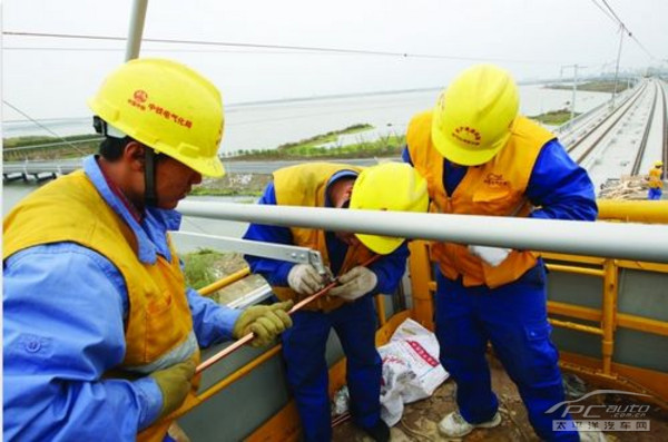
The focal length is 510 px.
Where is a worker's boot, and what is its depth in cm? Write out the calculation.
Position in the image: (462, 425)
Opposite edges: (439, 426), (500, 421)
Span in the image = sqrt((500 - 439)^2 + (426 - 421)^2) = 61 px
Real span: about 23.8 cm
Depth = focal length * real span / span in the image = 510 * 23.8 / 61 = 199.0 cm
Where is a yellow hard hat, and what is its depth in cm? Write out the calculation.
Position in the image: (165, 110)
Opposite edges: (107, 77), (219, 144)
Span in the image = sqrt((219 - 107)^2 + (144 - 77)^2) = 131 px
Real span: about 28.5 cm
Depth = focal length * real span / span in the image = 510 * 28.5 / 131 = 111.0 cm
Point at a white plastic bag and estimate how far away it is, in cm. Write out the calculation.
Position in the image: (409, 369)
Opposite edges: (391, 425), (421, 325)
Span in the image = sqrt((421 - 391)^2 + (425 - 325)^2) = 104 px
Real span: about 45.7 cm
Depth = focal length * real span / span in the image = 510 * 45.7 / 104 = 224.1 cm
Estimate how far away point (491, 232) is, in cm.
85.0
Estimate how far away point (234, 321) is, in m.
1.468
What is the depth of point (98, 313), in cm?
96.5
